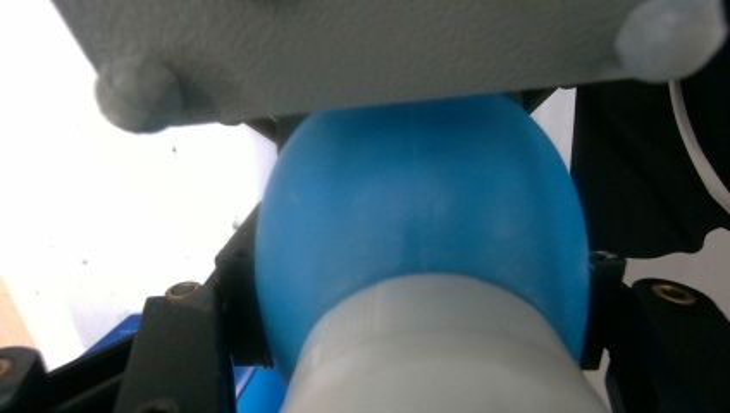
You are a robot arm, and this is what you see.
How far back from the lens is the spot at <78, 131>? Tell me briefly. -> The spot at <78, 131> lies at roughly 0.290 metres from the camera.
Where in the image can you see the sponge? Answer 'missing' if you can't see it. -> missing
